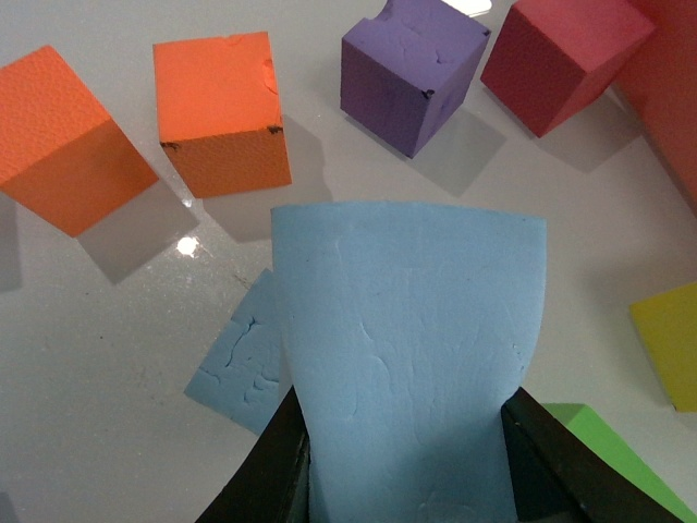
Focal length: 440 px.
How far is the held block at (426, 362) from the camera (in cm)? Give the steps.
Physical size ≈ 4.6 cm
Opposite edges: (288, 362), (529, 362)
Size in pixels = 529 − 288 = 241 px
Distance = focal length × physical size ÷ size in pixels = 440 × 4.6 ÷ 241 = 8.4 cm
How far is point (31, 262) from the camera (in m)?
0.247
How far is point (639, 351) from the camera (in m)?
0.245
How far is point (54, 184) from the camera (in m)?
0.211
